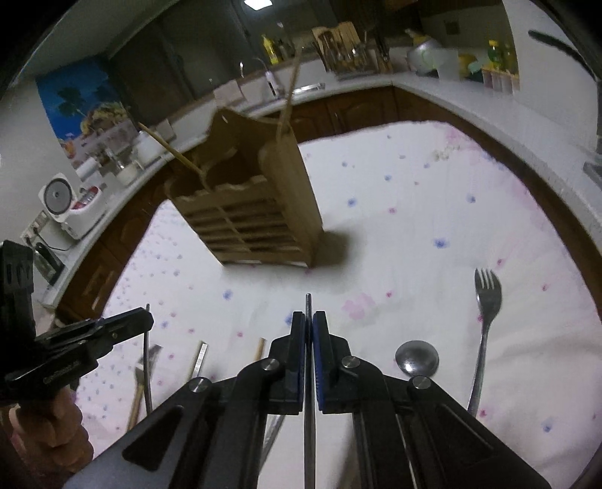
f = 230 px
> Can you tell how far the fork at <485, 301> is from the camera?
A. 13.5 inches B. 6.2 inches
B
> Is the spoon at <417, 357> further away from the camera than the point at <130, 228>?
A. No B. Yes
A
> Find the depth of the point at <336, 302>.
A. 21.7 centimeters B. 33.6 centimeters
A
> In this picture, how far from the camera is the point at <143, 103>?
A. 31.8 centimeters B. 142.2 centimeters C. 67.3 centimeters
B
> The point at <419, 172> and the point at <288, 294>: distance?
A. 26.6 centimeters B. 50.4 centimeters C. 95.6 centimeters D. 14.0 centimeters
A
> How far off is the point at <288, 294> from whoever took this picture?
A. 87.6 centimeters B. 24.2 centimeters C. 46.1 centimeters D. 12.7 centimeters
B
